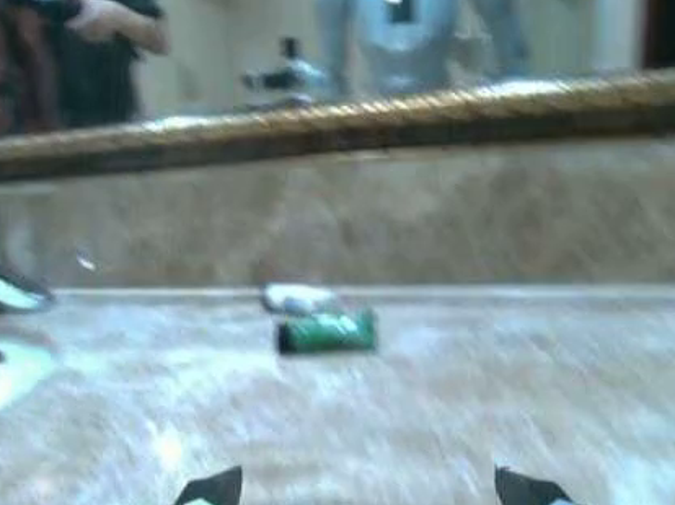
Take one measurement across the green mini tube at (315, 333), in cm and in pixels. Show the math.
True size ≈ 9.9 cm
Edge pixels: (277, 335), (375, 330)
Size in the image = √((375 − 277)² + (335 − 330)²) = 98 px
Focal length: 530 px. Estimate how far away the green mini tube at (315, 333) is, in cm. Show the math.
Depth = focal length × true size / size in the image = 530 × 9.9 / 98 = 53.5 cm
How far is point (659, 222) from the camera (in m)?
0.589
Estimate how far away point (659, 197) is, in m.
0.584
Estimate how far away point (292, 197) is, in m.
0.694
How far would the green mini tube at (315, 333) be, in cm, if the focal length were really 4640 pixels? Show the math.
Depth = focal length × true size / size in the image = 4640 × 9.9 / 98 = 468.7 cm
